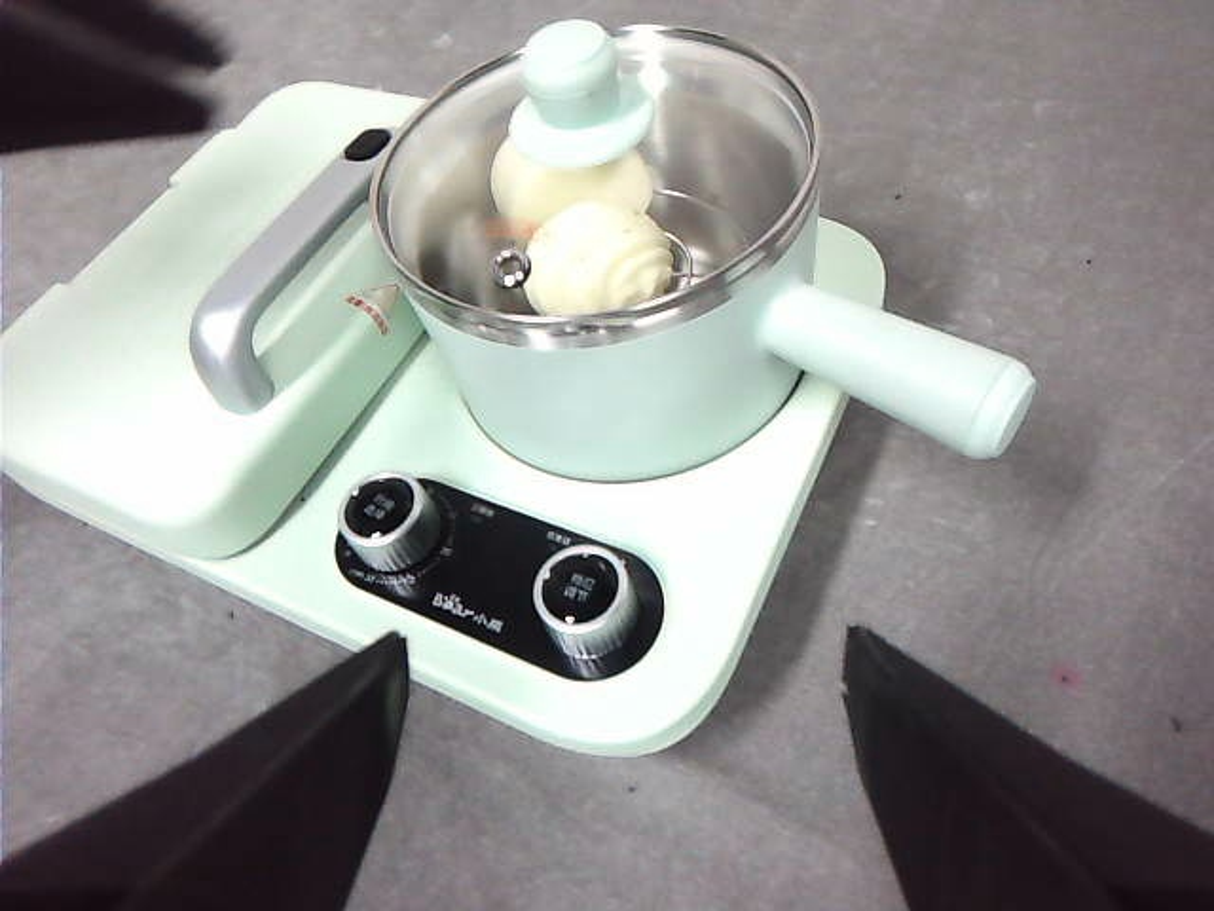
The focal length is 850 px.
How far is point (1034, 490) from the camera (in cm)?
36.2
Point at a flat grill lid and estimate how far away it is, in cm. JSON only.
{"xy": [131, 380], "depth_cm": 35.5}
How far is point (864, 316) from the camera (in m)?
0.27
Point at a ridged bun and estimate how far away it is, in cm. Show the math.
Position in the image: (596, 262)
Edge pixels: (530, 258), (672, 258)
Apparent size = 672 - 530 = 142 px
Actual size ≈ 5.4 cm
Distance = focal length × actual size / apparent size = 850 × 5.4 / 142 = 32.3 cm
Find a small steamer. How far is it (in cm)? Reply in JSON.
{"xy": [628, 380], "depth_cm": 27.9}
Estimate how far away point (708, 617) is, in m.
0.29
